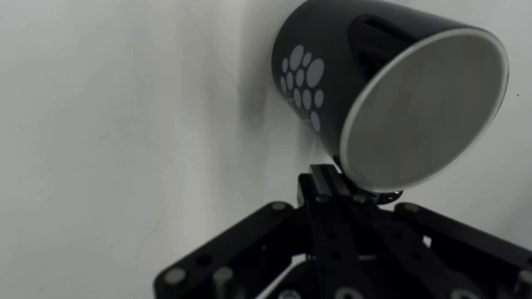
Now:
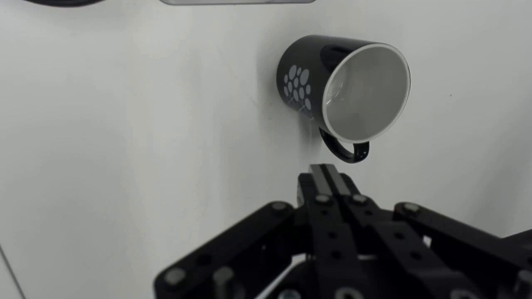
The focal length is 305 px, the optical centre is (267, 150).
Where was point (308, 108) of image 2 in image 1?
[315, 128]
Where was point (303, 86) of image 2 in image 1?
[311, 89]
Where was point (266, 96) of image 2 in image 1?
[255, 80]
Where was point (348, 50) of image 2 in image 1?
[407, 36]
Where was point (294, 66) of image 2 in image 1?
[300, 48]
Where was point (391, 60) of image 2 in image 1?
[476, 59]
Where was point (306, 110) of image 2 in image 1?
[312, 129]
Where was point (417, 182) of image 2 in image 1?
[441, 197]
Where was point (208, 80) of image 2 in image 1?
[162, 50]
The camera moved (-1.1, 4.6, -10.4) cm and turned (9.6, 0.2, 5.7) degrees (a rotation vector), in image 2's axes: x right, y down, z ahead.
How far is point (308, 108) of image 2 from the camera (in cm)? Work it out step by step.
Match in image 1: (315, 128)
Lens distortion: small
With the camera's turn undone = (315, 128) rotated by (-9.6, -0.2, -5.7) degrees = (314, 175)
Disparity in y = 175 - 108 = 67 px
Pixels from centre = 175 - 150 = 25 px
Depth = (focal length × move down - pixels from centre × move ahead) / disparity = (305 × 4.6 - 25 × (-10.4)) / 67 = (1403 - (-260)) / 67 = 1663 / 67 = 24.8 cm
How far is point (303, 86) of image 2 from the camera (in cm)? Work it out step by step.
Match in image 1: (311, 89)
Lens distortion: small
With the camera's turn undone = (311, 89) rotated by (-9.6, -0.2, -5.7) degrees = (305, 137)
Disparity in y = 137 - 86 = 51 px
Pixels from centre = 137 - 150 = -13 px
Depth = (focal length × move down - pixels from centre × move ahead) / disparity = (305 × 4.6 - (-13) × (-10.4)) / 51 = (1403 - 135.2) / 51 = 1267.8 / 51 = 24.9 cm
